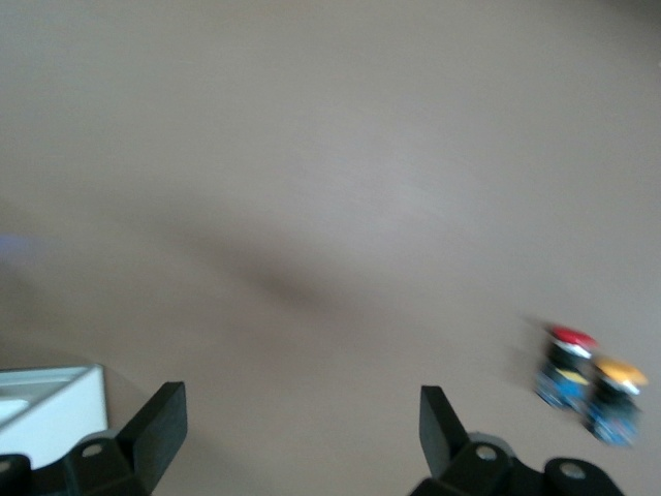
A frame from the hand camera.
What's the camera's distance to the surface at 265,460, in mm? ~438 millimetres
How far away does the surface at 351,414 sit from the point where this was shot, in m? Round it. ~0.43 metres
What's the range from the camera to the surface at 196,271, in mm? ~418 millimetres
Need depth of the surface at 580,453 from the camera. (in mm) ~438 millimetres
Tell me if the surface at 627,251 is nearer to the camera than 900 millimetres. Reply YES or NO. YES
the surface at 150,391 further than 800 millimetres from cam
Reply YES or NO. NO
